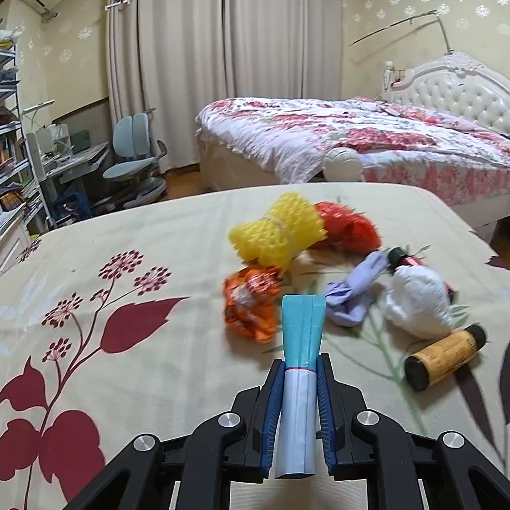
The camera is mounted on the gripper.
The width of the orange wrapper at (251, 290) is 3 centimeters.
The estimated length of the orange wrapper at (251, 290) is 5 centimeters.
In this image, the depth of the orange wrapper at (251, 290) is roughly 18 centimeters.
